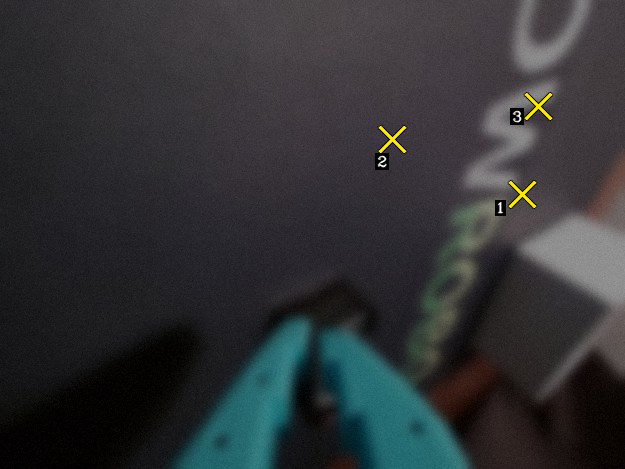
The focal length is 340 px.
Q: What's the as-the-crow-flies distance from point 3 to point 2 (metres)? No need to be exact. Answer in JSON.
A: {"result_m": 0.11}
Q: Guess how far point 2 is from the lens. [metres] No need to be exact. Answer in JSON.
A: {"result_m": 0.13}
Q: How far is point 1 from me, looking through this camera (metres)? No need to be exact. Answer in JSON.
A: {"result_m": 0.22}
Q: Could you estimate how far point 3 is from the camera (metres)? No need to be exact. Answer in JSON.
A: {"result_m": 0.17}
